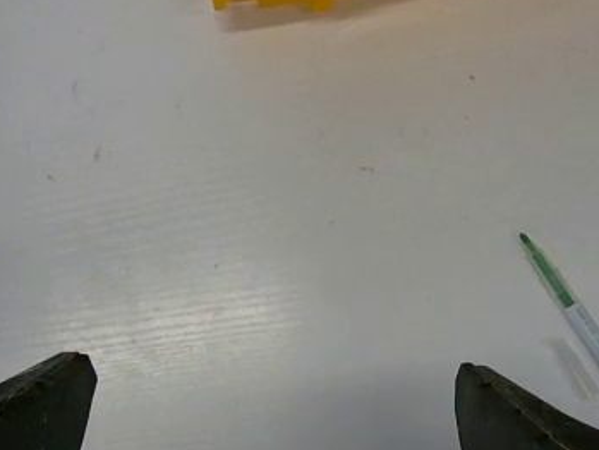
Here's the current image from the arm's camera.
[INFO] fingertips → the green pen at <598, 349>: 25.7 cm
